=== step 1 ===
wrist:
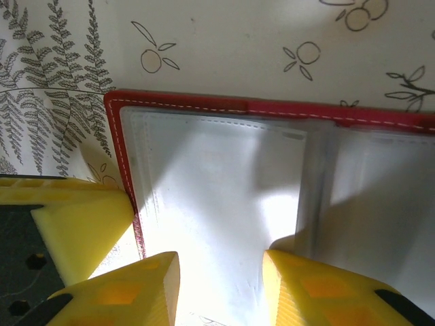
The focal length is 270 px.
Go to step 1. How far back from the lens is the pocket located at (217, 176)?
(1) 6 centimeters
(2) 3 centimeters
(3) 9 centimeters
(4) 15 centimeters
(3)
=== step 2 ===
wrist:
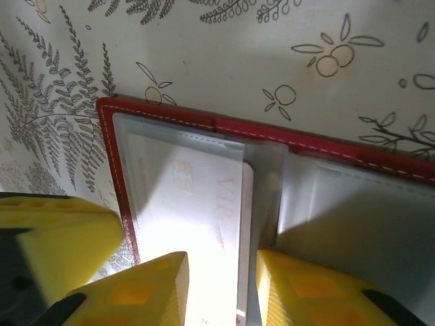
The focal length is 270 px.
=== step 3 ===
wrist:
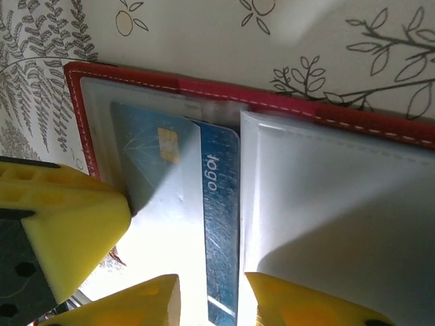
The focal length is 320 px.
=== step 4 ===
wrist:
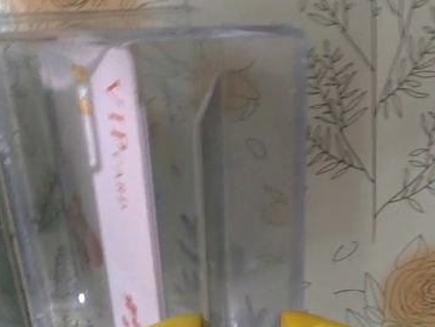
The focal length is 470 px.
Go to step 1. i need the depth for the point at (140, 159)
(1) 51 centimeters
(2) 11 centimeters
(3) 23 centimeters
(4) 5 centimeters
(2)
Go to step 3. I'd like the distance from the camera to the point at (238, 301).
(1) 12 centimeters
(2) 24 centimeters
(1)
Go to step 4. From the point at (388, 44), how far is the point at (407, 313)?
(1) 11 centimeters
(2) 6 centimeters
(1)
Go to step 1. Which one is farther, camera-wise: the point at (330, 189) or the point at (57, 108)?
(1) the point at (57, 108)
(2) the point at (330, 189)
(1)
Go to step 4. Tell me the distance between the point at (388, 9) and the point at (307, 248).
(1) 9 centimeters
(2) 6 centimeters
(1)
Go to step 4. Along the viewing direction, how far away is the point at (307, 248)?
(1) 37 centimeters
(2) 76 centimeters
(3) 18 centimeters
(3)
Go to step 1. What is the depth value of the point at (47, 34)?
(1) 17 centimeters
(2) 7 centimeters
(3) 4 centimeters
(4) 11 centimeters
(4)
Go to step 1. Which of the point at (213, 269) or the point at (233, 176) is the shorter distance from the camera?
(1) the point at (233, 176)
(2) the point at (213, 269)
(1)
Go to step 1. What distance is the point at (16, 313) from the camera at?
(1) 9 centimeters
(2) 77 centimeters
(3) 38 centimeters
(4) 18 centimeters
(1)
